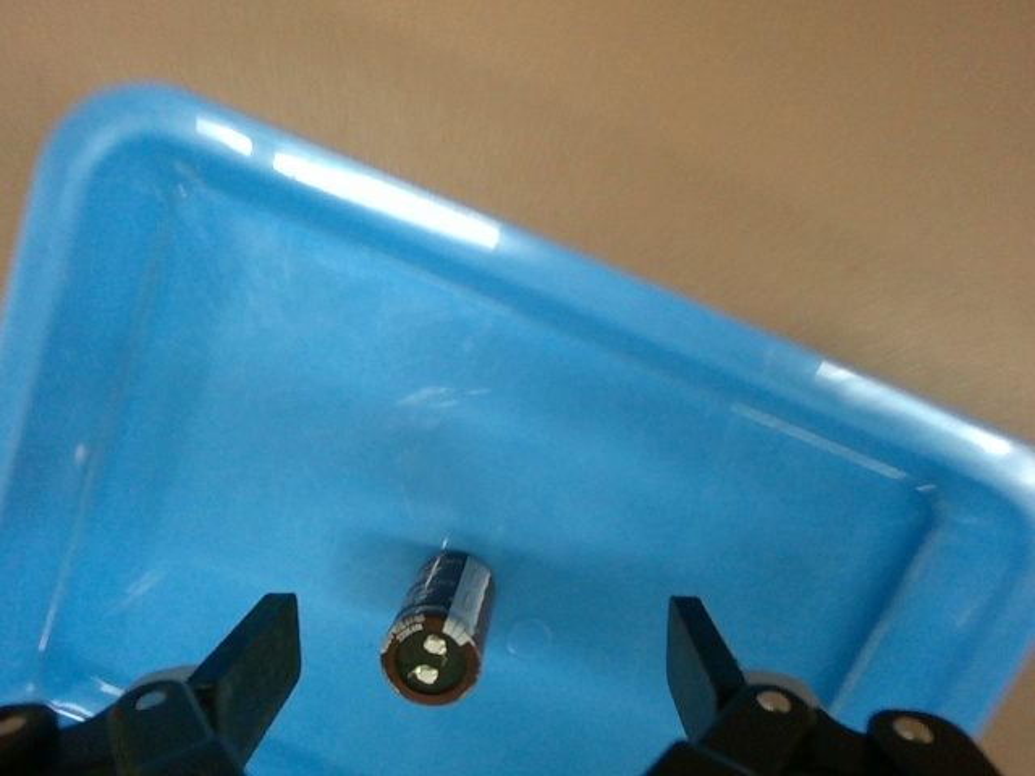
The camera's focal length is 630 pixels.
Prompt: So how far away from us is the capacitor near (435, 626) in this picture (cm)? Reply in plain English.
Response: Looking through the camera, the capacitor near (435, 626) is about 18.5 centimeters away.

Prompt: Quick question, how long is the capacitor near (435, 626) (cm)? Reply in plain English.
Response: The estimated length of the capacitor near (435, 626) is 5.2 centimeters.

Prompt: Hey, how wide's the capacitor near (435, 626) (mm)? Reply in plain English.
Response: Edge to edge, the capacitor near (435, 626) spans 28 millimeters.

